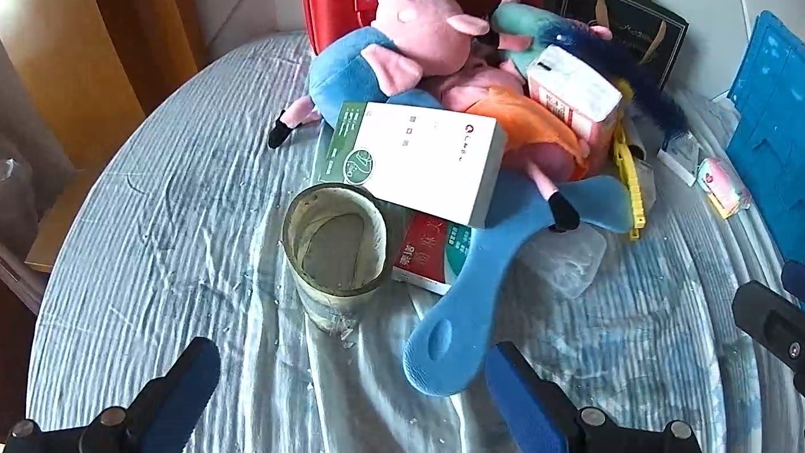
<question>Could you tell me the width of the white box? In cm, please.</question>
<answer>7.4 cm</answer>
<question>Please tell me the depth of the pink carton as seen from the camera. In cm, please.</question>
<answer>23.9 cm</answer>
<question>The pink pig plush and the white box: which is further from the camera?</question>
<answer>The pink pig plush</answer>
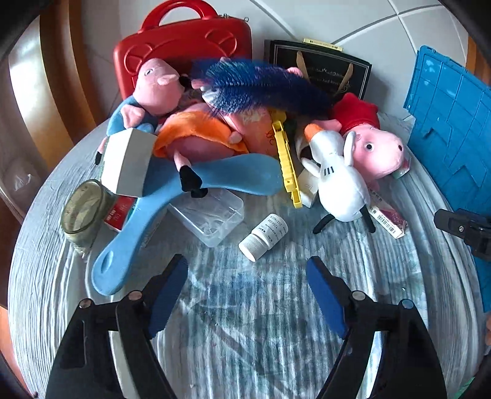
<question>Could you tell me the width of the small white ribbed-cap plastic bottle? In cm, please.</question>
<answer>2.7 cm</answer>
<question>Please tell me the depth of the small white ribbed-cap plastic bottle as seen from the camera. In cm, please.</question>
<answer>18.4 cm</answer>
